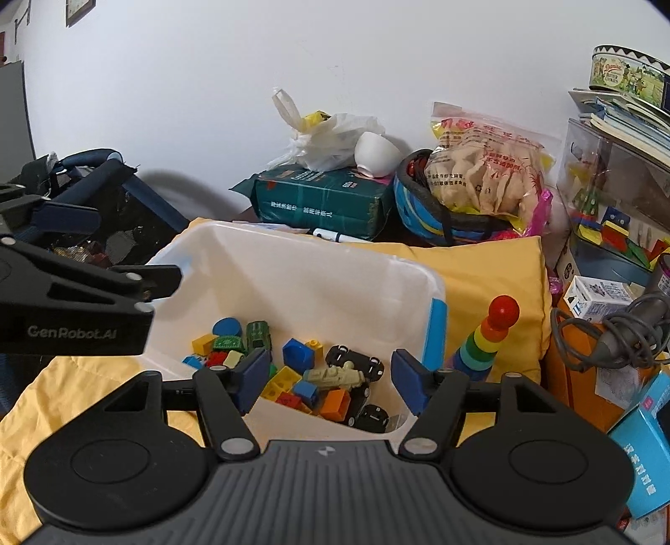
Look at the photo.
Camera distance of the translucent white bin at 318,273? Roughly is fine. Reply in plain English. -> Looks like 31 cm.
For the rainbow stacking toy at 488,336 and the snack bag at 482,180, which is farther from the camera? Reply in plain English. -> The snack bag is further away.
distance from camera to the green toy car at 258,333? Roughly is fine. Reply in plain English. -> About 35 cm.
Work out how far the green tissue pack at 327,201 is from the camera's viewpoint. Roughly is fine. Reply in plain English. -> It's about 54 cm away.
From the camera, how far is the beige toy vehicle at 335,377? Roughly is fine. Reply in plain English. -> It's 30 cm away.
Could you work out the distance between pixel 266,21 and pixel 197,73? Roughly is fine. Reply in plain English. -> ~25 cm
